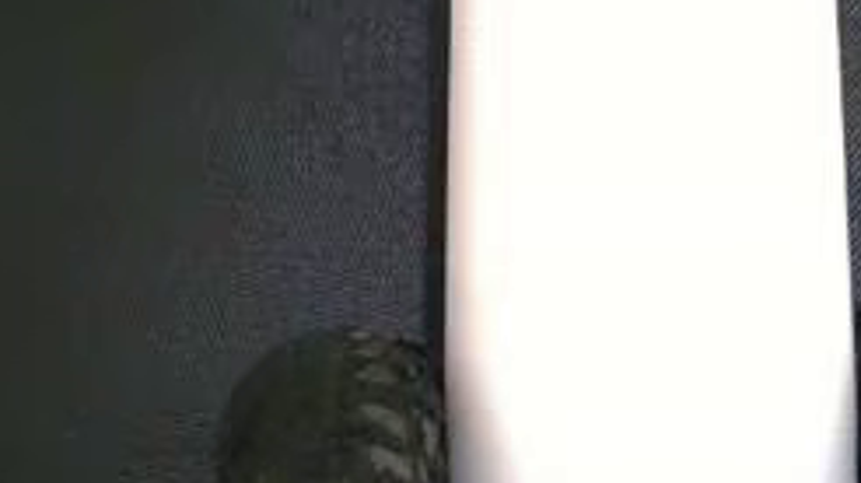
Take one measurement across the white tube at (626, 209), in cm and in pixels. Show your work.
Physical size ≈ 2.6 cm
Edges: (449, 213), (845, 205)
Apparent size = √((845 − 449)² + (213 − 205)²) = 396 px
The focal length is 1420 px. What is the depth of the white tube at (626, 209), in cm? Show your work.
Depth = focal length × physical size / apparent size = 1420 × 2.6 / 396 = 9.3 cm
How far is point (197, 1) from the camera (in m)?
0.130
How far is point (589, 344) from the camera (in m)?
0.088
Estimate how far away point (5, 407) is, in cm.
11.7
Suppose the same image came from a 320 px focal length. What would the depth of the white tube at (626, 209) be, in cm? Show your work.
Depth = focal length × physical size / apparent size = 320 × 2.6 / 396 = 2.1 cm
